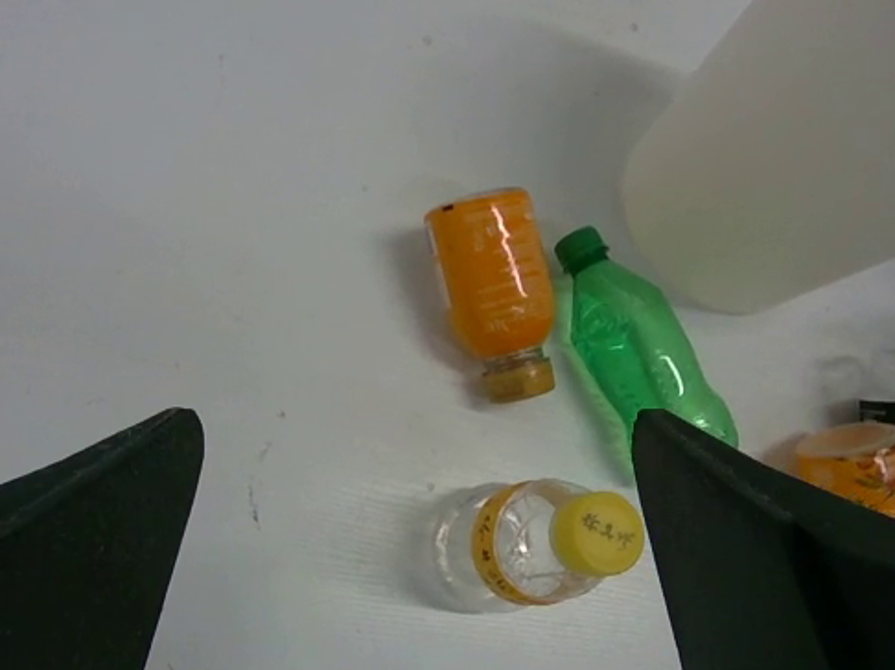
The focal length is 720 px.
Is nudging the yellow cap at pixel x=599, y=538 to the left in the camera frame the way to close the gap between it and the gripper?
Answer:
yes
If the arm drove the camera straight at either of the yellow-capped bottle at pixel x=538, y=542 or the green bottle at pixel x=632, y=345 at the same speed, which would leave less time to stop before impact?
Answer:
the yellow-capped bottle
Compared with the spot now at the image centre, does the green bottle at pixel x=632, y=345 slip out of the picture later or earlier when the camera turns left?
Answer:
earlier
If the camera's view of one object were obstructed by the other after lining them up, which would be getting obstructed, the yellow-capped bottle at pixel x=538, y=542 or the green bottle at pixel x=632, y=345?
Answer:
the green bottle
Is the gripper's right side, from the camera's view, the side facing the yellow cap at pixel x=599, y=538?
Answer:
yes
